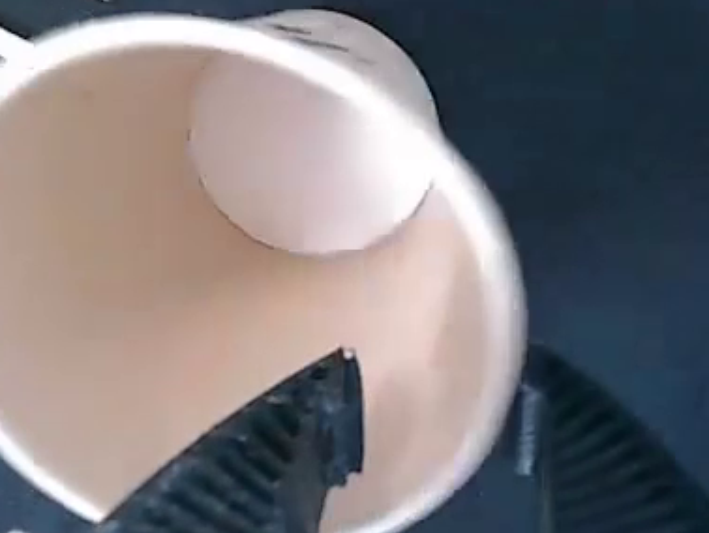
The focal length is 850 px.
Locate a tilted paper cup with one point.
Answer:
(201,261)

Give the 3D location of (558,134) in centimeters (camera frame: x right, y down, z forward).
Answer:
(4.3, -2.8, 17.6)

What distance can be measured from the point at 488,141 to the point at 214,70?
5.9cm

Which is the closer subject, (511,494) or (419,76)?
(419,76)

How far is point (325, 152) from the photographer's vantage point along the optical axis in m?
0.18

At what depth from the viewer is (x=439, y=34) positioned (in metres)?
0.17

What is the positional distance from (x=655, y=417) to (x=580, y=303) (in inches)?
1.42

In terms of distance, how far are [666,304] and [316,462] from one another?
10.5 cm

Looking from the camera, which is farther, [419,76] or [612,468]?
[419,76]

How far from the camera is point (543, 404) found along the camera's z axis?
0.399ft

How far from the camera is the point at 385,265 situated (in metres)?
0.18

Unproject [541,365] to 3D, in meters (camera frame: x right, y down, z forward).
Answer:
(0.029, 0.015, 0.131)

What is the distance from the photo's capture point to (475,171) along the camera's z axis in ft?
0.59

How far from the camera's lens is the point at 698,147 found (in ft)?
0.57

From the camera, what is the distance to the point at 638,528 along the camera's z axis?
3.72 inches

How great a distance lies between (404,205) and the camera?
18.6 centimetres

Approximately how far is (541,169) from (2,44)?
113mm

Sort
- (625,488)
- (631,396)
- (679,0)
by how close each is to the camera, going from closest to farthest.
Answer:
1. (625,488)
2. (679,0)
3. (631,396)
